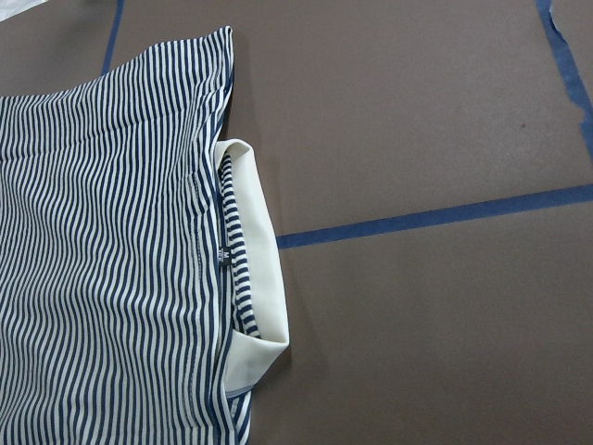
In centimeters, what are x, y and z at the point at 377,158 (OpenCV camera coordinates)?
(5.5, -4.3, 29.4)

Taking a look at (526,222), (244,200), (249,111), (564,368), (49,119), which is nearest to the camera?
(564,368)

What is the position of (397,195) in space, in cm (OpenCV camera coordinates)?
(6.4, -1.7, 27.8)

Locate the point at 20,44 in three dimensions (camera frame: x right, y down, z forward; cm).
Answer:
(-35.0, -22.3, 53.9)

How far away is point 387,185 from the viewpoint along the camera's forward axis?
0.928ft

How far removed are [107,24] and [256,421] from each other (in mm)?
459

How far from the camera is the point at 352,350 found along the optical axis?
24.8 centimetres

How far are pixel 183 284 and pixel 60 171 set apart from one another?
0.666 feet

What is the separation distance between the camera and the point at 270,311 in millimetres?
261

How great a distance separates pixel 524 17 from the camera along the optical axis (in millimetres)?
298

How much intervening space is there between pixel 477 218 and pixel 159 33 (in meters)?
0.372

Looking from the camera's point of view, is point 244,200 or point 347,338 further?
point 244,200

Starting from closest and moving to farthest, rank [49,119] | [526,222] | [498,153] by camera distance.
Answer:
[526,222] → [498,153] → [49,119]

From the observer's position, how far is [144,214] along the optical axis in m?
0.344

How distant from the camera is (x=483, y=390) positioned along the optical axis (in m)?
0.217

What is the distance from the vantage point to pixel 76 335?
32.0 centimetres

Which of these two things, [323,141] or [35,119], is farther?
[35,119]

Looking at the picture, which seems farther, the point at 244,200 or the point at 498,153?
the point at 244,200

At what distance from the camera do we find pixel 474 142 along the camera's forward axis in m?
0.273

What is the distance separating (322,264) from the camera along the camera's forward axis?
277 mm

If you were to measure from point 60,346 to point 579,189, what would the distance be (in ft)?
1.186

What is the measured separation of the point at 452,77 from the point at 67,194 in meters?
0.341

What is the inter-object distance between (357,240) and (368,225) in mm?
12
